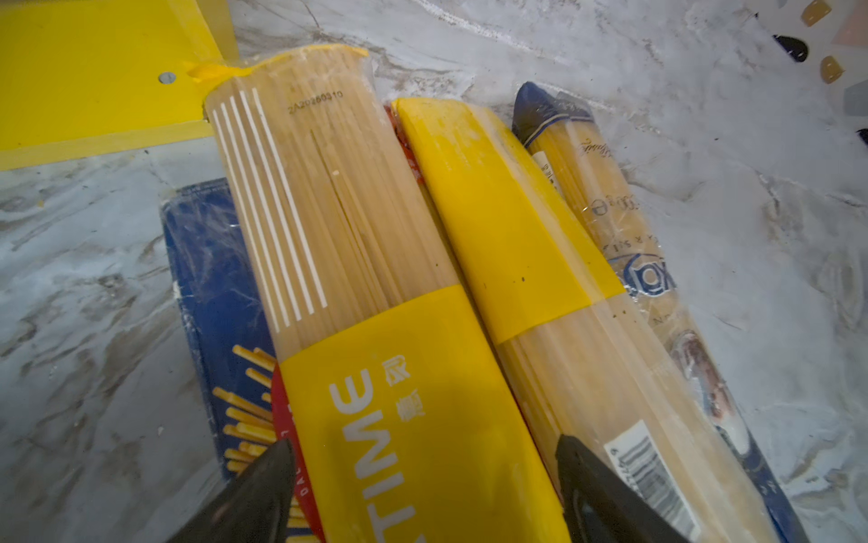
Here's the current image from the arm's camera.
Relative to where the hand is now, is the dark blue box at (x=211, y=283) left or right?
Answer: Left.
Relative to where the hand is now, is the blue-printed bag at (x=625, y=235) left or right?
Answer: Right.
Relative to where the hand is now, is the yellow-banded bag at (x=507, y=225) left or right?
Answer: Right.
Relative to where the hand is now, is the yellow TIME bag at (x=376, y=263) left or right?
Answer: Left.
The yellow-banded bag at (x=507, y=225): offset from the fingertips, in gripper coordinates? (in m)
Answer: 0.042 m to the right, 0.044 m up, 0.087 m forward.
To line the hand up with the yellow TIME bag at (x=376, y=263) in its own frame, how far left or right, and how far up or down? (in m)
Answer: 0.020 m to the left, 0.039 m up.
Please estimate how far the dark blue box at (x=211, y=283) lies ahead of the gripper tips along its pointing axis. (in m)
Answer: 0.064 m.
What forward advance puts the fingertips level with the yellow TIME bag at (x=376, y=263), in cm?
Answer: 5.4 cm.
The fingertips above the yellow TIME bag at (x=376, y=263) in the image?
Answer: No.
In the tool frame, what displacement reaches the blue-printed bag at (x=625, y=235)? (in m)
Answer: 0.113 m to the right, 0.034 m up, 0.102 m forward.
